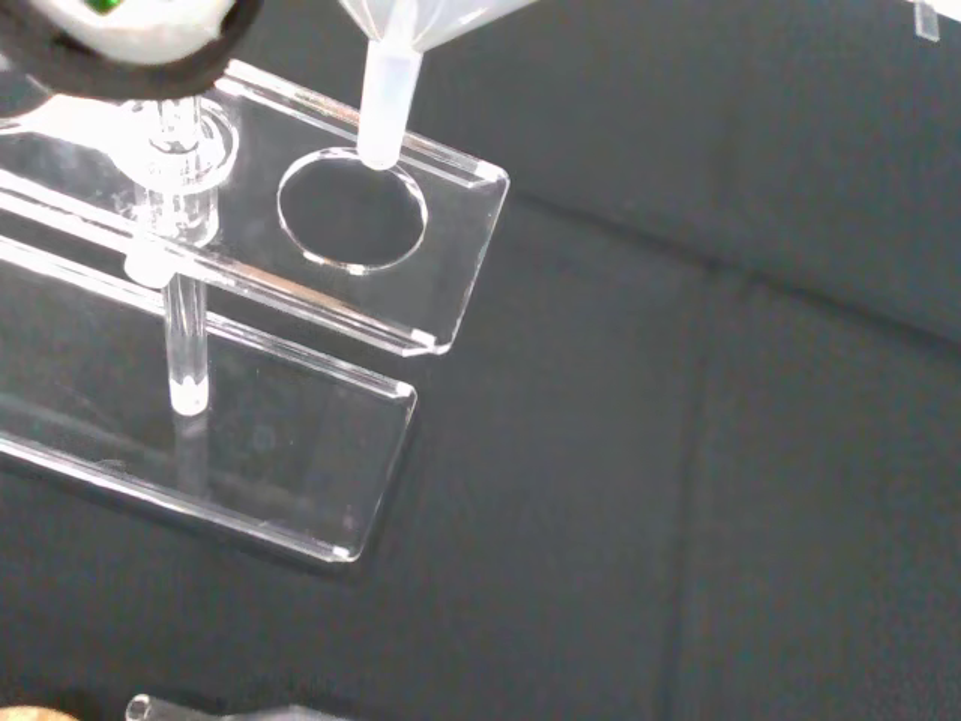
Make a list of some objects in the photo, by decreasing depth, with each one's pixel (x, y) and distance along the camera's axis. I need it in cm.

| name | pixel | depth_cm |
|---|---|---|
| clear glass tube | [185, 299] | 34.4 |
| clear acrylic rack | [256, 188] | 27.7 |

